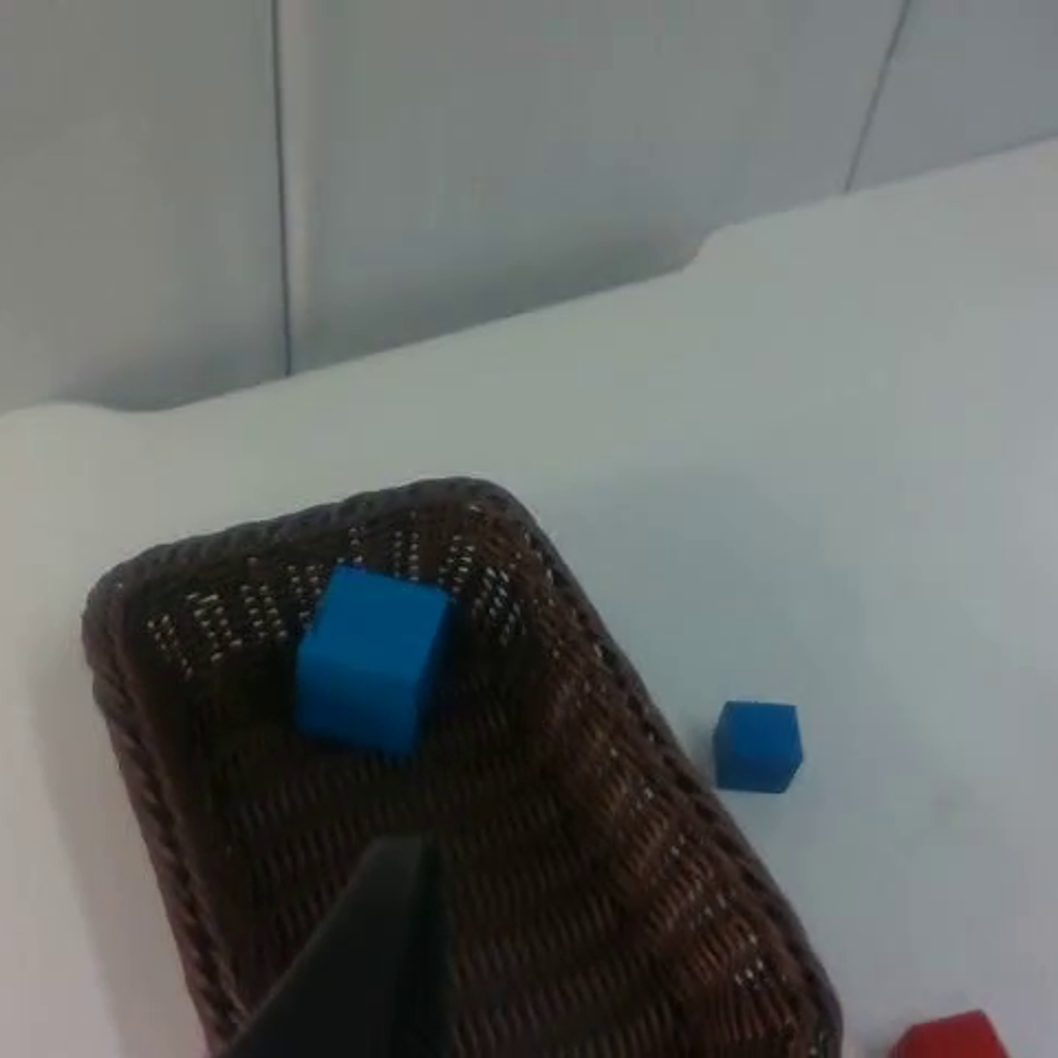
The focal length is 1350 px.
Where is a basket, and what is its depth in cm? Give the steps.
Position in the image: (649, 818)
Edges: (164, 907), (676, 744)
Apparent span = sqrt((676 - 164)**2 + (907 - 744)**2) = 537 px
Real span ~ 19.3 cm
Depth = focal length * real span / apparent span = 1350 * 19.3 / 537 = 48.5 cm
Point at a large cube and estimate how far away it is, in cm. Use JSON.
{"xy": [366, 657], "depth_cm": 51.9}
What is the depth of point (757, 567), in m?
0.666
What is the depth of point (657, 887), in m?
0.504
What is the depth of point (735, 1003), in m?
0.468
